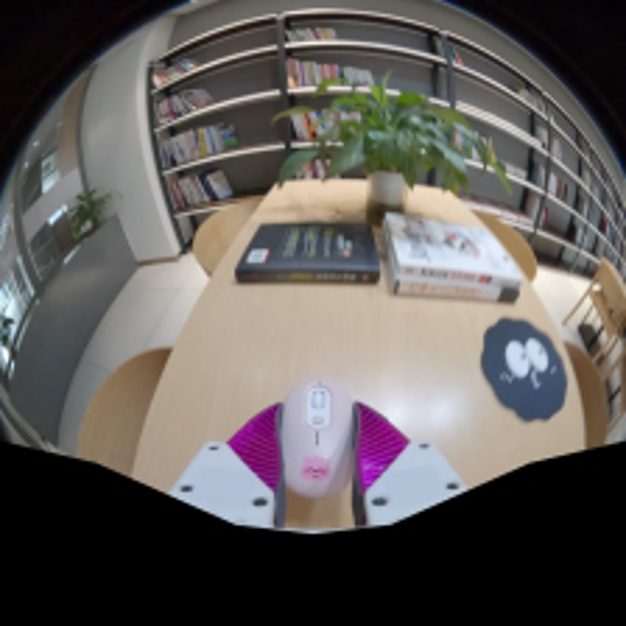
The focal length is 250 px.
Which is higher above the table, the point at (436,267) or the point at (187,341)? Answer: point at (436,267)
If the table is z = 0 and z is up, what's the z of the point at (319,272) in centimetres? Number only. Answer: 2.3
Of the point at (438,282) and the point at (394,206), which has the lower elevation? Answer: point at (438,282)
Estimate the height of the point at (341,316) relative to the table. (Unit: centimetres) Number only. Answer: 0.0
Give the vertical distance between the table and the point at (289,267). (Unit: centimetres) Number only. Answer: 3.0
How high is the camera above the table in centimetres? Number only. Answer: 26.3
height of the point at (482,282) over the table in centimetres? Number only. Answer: 3.6
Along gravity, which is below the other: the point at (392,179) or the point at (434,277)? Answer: point at (434,277)
